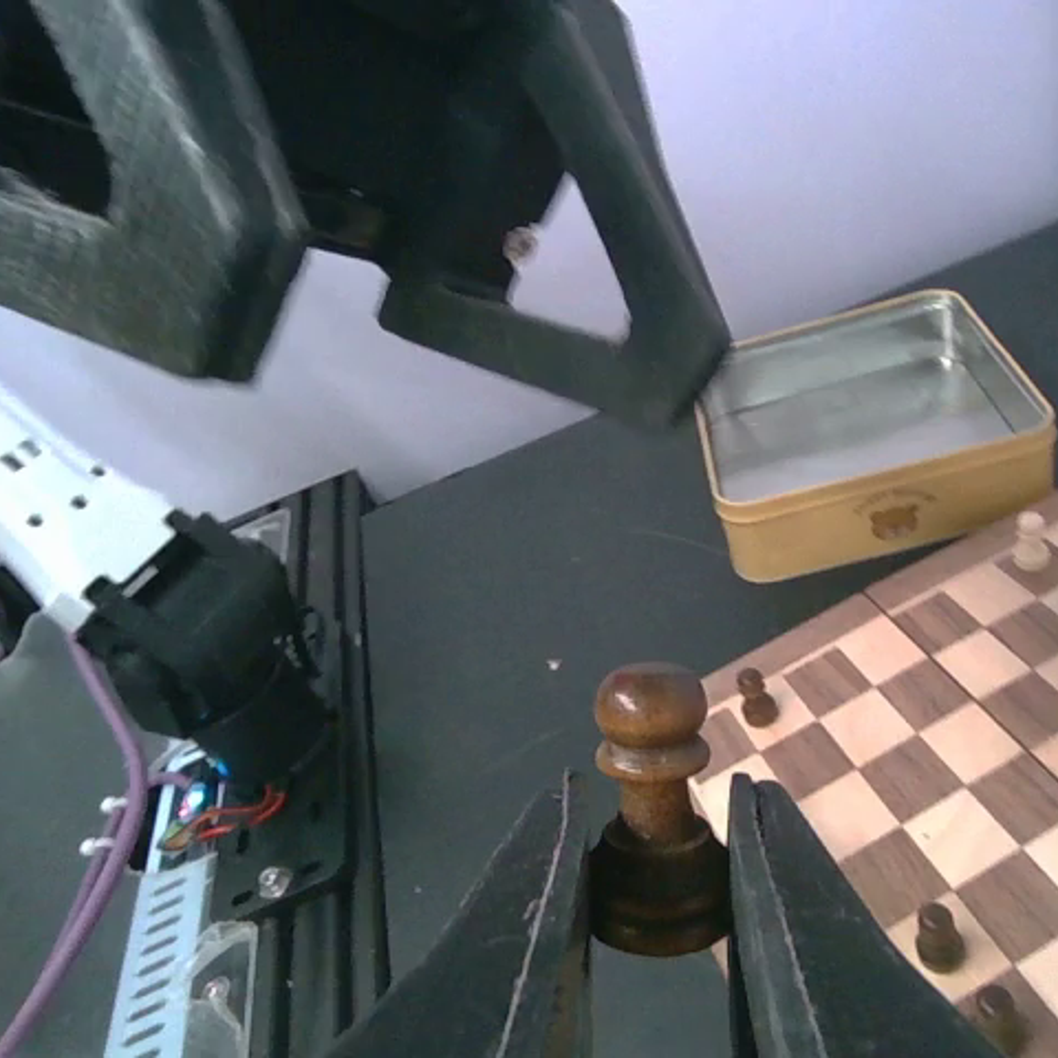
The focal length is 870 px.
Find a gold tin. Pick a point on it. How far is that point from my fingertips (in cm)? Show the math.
Where the fingertips would meet: at (657, 831), depth ≈ 9.6 cm
Gold tin: at (869, 430), depth ≈ 57.3 cm
Forward = object depth - fingertip depth = 57.3 - 9.6 = 47.7 cm
Right of the fingertips ≈ 15.5 cm
Down from the fingertips ≈ -10.0 cm
Distance = √(forward² + right² + down²) = √(47.7² + 15.5² + (-10.0)²) = 51.1 cm
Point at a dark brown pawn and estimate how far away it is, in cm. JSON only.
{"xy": [761, 710], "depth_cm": 38.1}
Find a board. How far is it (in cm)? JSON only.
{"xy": [1006, 761], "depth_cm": 33.5}
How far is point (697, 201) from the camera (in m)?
0.70
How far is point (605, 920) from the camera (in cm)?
9.1
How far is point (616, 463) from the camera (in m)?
0.63
